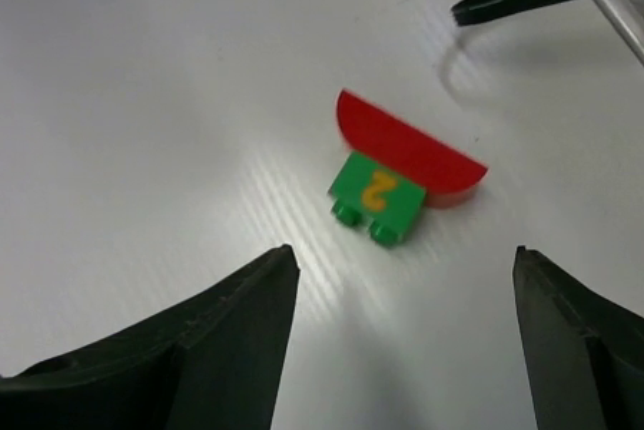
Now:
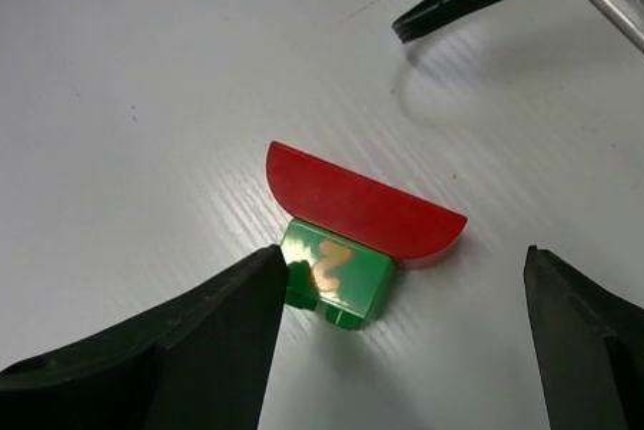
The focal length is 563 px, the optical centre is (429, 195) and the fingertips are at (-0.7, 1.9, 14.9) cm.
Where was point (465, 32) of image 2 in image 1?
[502, 27]
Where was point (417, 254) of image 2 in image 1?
[446, 191]
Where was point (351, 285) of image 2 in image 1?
[392, 207]
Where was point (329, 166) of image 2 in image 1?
[387, 115]
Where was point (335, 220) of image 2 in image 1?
[386, 156]
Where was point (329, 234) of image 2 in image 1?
[381, 166]
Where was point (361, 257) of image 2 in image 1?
[403, 187]
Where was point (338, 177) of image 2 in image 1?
[392, 123]
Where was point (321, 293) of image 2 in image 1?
[368, 210]
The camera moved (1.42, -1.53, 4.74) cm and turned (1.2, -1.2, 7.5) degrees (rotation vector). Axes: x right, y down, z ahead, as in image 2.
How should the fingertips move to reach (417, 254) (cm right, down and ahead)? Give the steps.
In image 1: (446, 191)
Lens distortion: small
With the camera's turn undone = (446, 191) rotated by (-1.2, 1.2, -7.5) degrees = (458, 200)
Shift in y = 200 - 254 = -54 px
Pixels from centre = 200 - 195 = 5 px
Depth = (focal length * move down - pixels from centre * move ahead) / shift = (563 * (-1.53) - 5 * 4.74) / (-54) = (-861.39 - 23.7) / (-54) = -885.09 / (-54) = 16.4 cm
Right of the camera = (x - centre x) * depth / focal length = (417 - 429) * 16.4 / 563 = -0.3 cm
Down from the camera = (y - centre y) * depth / focal length = (254 - 195) * 16.4 / 563 = 1.7 cm
Offset = (right, down, depth) - fingertips = (-0.3, 1.7, 16.4) - (-0.7, 1.9, 14.9) = (0.4, -0.2, 1.5) cm
If I closed now, would that point be between the fingertips? maybe
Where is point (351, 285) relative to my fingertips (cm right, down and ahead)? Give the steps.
In image 1: (392, 207)
Lens distortion: small
With the camera's turn undone = (392, 207) rotated by (-1.2, 1.2, -7.5) degrees = (406, 223)
Shift in y = 223 - 285 = -62 px
Pixels from centre = 223 - 195 = 28 px
Depth = (focal length * move down - pixels from centre * move ahead) / shift = (563 * (-1.53) - 28 * 4.74) / (-62) = (-861.39 - 132.72) / (-62) = -994.11 / (-62) = 16.0 cm
Right of the camera = (x - centre x) * depth / focal length = (351 - 429) * 16.0 / 563 = -2.2 cm
Down from the camera = (y - centre y) * depth / focal length = (285 - 195) * 16.0 / 563 = 2.6 cm
Offset = (right, down, depth) - fingertips = (-2.2, 2.6, 16.0) - (-0.7, 1.9, 14.9) = (-1.5, 0.7, 1.1) cm
If I closed now, would that point be between the fingertips? maybe
